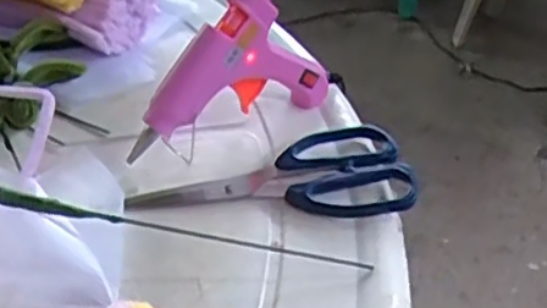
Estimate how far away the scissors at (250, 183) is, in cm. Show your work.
Opposite edges: (125, 205), (397, 160)
Physical span across the line of sight ≈ 16.4 cm
Apparent span = √((397 − 125)² + (205 − 160)²) = 276 px
Focal length ≈ 710 px
Depth = focal length × physical span ÷ apparent span = 710 × 16.4 ÷ 276 = 42.2 cm
